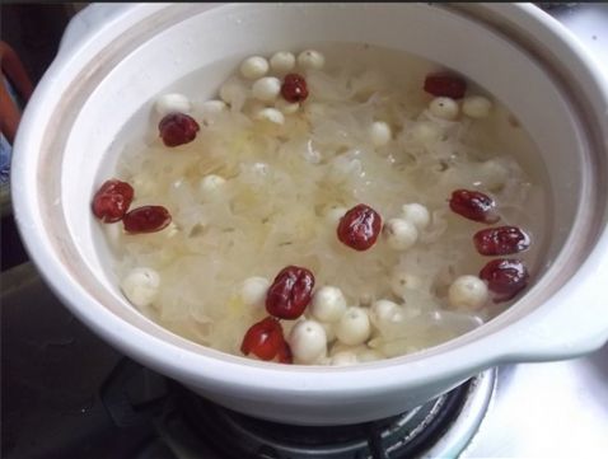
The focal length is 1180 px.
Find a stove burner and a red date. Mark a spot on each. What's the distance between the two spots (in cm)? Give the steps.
Stove burner: pixel (288, 440), depth ≈ 53.4 cm
Red date: pixel (501, 240), depth ≈ 53.4 cm
Difference across the image ≈ 13.3 cm
Depth difference = 53.4 - 53.4 = 0.0 cm
Straight-line distance = √(difference across the image² + depth difference²) = √(13.3² + 0.0²) = 13.3 cm
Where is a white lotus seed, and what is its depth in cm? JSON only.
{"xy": [468, 293], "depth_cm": 51.4}
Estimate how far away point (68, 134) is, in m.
0.523
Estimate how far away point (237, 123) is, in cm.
59.8
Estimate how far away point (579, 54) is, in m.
0.513
